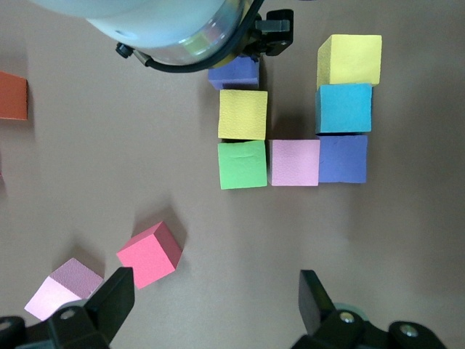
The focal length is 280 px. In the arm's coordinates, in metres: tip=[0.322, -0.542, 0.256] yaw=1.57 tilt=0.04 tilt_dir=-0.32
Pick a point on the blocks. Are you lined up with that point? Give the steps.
Blocks: at (243, 113)
Going straight down, the gripper lands at: (230, 197)
Gap right in the picture ~ 0.022 m
Gap up in the picture ~ 0.117 m
Picture right, in the arm's axes = (cos(yaw), sin(yaw)) = (cos(1.57), sin(1.57)) = (0.001, 1.000)
Picture up, in the arm's axes = (-sin(yaw), cos(yaw)) = (-1.000, 0.001)
Move = gap right * picture right + gap up * picture up = 0.022 * (0.001, 1.000) + 0.117 * (-1.000, 0.001) = (-0.117, 0.022) m
New position = tip + move = (0.322, -0.542) + (-0.117, 0.022) = (0.205, -0.520) m
Length of the move = sqrt((-0.117)**2 + 0.022**2) = 0.119 m
Lined up (within 0.02 m)? 0.119 >= 0.02, so no
